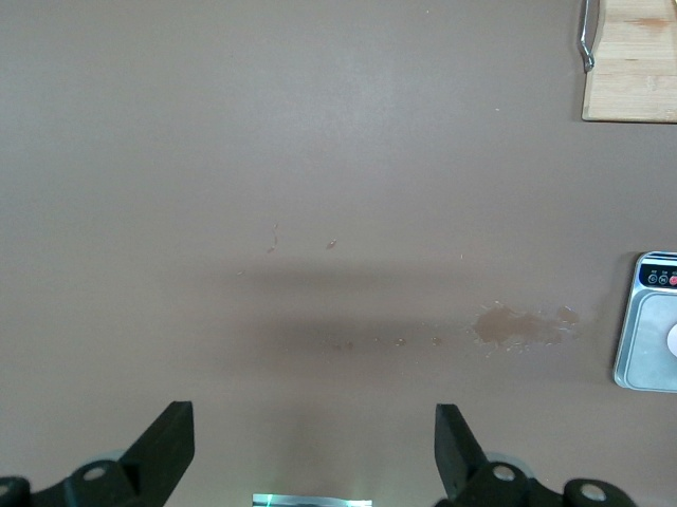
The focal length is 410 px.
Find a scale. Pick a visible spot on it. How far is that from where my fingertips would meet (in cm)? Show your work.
Where the fingertips would meet: at (316, 412), depth ≈ 16.4 cm
Scale: at (647, 348), depth ≈ 56.6 cm
Ahead = object depth - fingertip depth = 56.6 - 16.4 = 40.2 cm
Right of the fingertips ≈ 43.7 cm
Down from the fingertips ≈ 6.3 cm
Straight-line distance = √(ahead² + right² + down²) = √(40.2² + 43.7² + 6.3²) = 59.7 cm
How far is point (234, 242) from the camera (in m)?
0.585
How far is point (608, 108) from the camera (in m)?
0.529
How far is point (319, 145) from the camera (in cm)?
55.5
